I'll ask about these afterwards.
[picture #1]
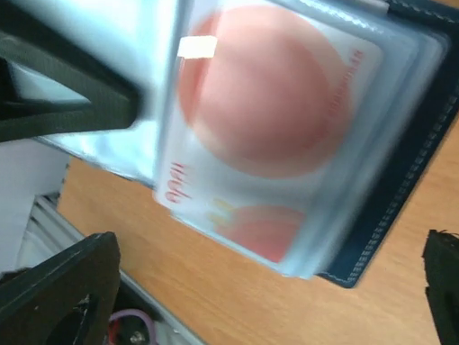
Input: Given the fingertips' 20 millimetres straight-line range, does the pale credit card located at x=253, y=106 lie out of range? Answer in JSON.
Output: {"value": true}
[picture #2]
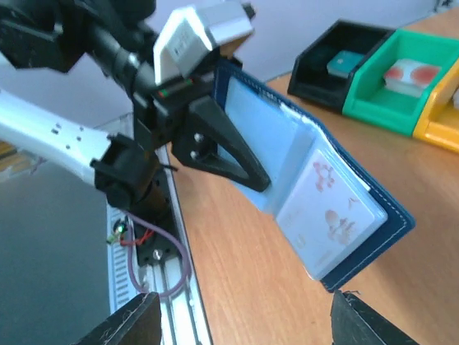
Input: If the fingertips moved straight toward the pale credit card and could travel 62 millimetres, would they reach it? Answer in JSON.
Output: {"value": false}
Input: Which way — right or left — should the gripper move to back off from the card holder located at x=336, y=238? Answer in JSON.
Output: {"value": "left"}
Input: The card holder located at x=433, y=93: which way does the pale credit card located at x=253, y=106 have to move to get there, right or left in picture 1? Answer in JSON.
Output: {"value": "right"}
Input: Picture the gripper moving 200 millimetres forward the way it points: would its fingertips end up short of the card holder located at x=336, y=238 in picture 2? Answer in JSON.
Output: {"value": false}
